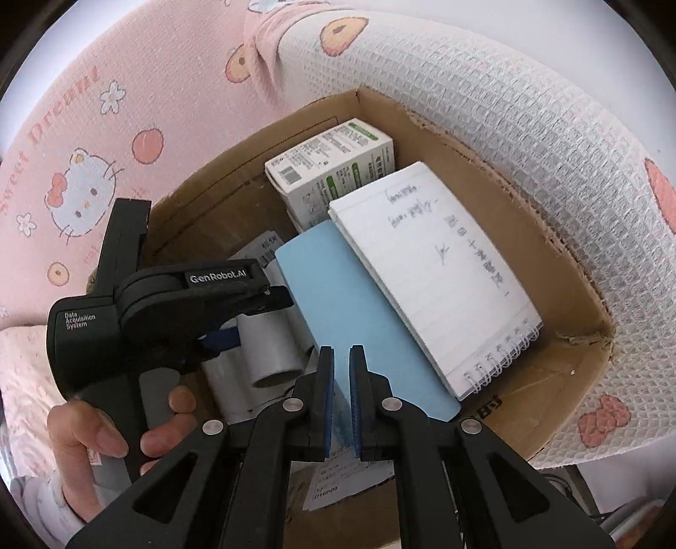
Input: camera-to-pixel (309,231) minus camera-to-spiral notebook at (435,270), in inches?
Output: 1.9
